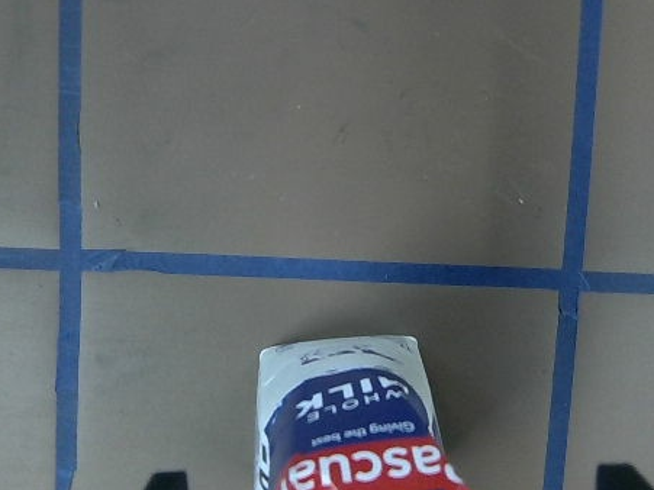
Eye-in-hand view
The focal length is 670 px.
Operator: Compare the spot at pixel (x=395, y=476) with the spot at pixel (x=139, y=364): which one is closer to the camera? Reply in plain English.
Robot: The spot at pixel (x=395, y=476) sits closer.
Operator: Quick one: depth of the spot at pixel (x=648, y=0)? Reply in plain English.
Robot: Maybe 31 centimetres.
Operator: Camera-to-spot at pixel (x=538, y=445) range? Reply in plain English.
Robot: Around 33 centimetres.
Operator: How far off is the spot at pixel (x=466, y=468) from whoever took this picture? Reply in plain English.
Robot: Depth: 33 centimetres.
